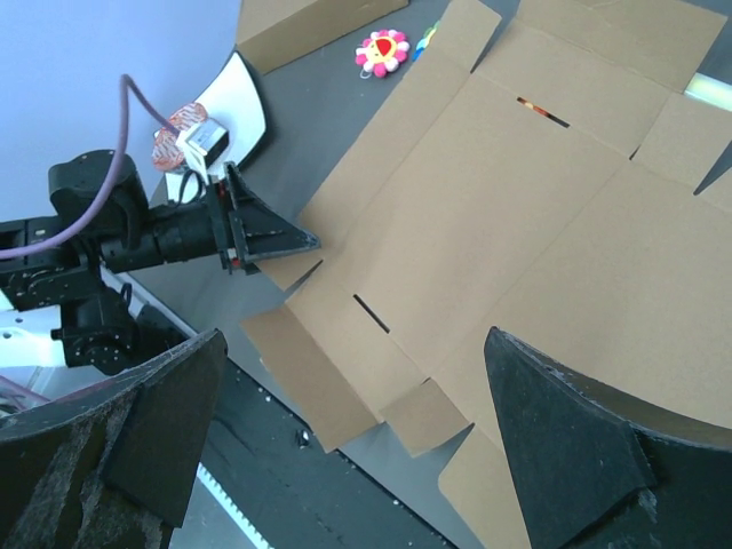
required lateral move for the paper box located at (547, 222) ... right
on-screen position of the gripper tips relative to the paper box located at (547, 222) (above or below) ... below
